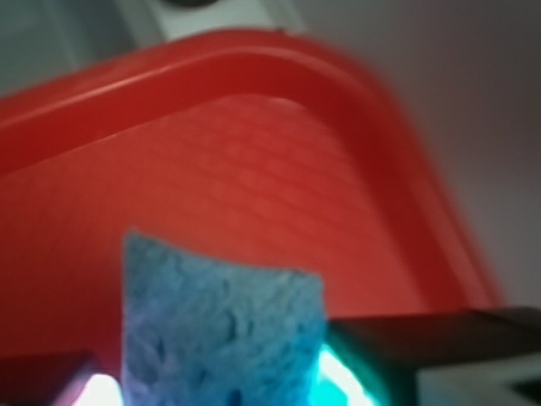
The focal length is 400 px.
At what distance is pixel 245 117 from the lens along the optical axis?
151 millimetres

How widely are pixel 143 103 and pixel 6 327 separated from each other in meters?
0.09

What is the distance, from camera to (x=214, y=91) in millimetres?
147

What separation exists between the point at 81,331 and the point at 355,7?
0.596ft

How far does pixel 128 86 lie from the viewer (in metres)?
0.13

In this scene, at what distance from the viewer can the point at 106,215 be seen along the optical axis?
126mm

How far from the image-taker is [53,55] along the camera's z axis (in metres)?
0.15

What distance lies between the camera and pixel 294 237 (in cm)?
14.4

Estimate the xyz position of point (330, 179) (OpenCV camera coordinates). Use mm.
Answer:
(22, -9, 152)

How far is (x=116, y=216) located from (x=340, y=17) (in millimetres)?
135

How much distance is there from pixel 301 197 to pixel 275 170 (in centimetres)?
1.4

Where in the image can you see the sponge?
(219,385)

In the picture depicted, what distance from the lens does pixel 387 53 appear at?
0.628 feet

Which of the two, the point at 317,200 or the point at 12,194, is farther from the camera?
the point at 317,200

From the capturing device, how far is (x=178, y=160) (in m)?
0.14

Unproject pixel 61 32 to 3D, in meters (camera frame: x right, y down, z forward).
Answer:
(-0.085, -0.071, 0.155)

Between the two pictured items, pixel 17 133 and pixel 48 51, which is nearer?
pixel 17 133
